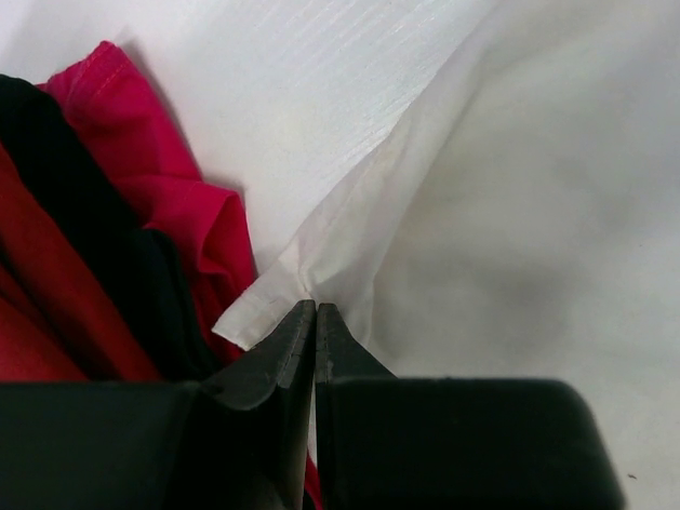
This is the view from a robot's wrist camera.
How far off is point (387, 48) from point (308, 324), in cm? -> Around 8.5 cm.
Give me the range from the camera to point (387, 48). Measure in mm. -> Around 127 mm.
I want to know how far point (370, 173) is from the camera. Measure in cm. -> Around 14.0 cm.
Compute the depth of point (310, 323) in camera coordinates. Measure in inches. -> Around 4.7 in.
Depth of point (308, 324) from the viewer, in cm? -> Around 11.8 cm.
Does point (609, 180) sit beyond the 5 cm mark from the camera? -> Yes.
